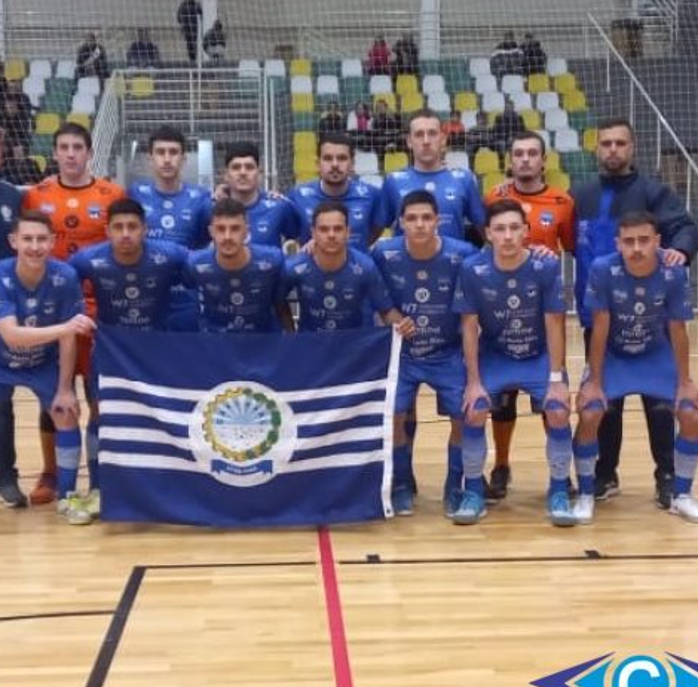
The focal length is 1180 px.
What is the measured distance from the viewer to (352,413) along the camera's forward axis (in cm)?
511

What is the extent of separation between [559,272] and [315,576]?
175 cm

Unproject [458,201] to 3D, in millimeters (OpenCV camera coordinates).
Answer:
(521, -681, 5655)

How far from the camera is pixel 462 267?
5162 mm

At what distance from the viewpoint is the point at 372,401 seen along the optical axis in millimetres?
5126

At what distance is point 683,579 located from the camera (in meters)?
4.29

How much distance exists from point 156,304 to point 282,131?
434 inches

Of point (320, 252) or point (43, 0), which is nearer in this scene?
point (320, 252)

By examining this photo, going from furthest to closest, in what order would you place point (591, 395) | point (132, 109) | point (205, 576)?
point (132, 109) → point (591, 395) → point (205, 576)

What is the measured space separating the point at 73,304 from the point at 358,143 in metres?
10.5

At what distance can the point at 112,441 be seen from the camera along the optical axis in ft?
16.4

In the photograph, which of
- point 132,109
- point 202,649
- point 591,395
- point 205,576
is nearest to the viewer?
point 202,649

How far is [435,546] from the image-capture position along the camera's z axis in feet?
15.7

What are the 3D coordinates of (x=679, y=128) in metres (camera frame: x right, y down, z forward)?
(4.82, -3.14, 17.38)

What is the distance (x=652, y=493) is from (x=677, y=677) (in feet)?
7.96

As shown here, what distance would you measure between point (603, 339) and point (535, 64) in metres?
12.9

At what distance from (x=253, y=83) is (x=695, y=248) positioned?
11706mm

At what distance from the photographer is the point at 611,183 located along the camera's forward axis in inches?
219

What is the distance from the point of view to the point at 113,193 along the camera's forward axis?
5606mm

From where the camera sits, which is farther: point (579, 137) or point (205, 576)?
point (579, 137)

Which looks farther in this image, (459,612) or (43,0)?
(43,0)

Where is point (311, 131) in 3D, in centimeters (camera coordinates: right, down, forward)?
(-51, -286, 1589)

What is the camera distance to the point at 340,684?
3.31m
